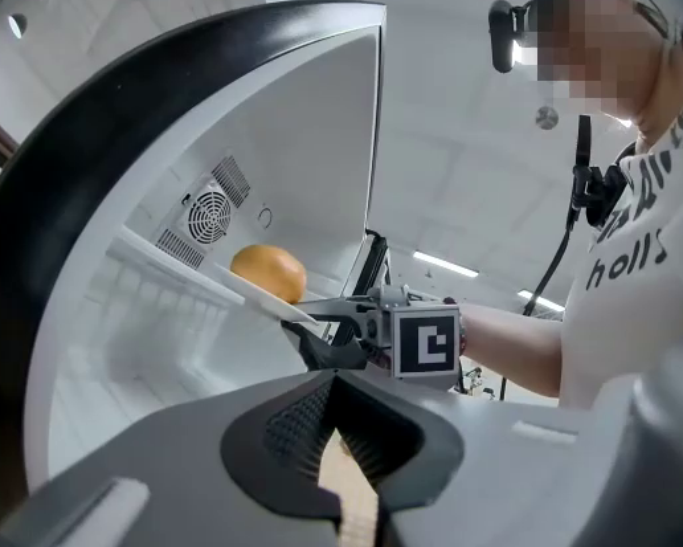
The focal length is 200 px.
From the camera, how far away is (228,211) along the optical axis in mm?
302

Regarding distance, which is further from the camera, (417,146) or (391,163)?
(391,163)

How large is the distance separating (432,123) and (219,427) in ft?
10.59

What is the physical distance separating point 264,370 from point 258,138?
0.40 m

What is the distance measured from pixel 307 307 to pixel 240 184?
0.25 metres

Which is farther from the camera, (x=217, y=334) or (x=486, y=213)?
(x=486, y=213)

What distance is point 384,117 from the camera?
2.36 m

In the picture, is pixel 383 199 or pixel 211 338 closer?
pixel 211 338

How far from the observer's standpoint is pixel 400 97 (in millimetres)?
2026

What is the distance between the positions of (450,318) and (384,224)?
450.2 centimetres

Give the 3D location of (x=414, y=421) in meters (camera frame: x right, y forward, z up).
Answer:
(0.027, 0.060, -0.053)

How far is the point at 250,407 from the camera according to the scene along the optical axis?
0.07 m

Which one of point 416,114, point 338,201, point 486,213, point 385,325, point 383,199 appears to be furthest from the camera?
point 383,199

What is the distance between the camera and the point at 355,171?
10.91 inches

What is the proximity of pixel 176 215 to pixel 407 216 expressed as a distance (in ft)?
13.64

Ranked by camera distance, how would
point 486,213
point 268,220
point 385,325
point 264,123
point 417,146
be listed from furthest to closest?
point 486,213 → point 417,146 → point 268,220 → point 264,123 → point 385,325

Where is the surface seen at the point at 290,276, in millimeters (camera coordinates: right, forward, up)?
(-59, 228, -3)

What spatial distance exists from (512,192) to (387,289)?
143.28 inches

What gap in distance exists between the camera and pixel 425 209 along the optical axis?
11.657 feet

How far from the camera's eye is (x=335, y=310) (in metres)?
0.23

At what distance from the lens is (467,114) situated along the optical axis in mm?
1856

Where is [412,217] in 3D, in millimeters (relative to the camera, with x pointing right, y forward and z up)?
(1442, 3866, 1135)

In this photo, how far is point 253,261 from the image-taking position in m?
0.22
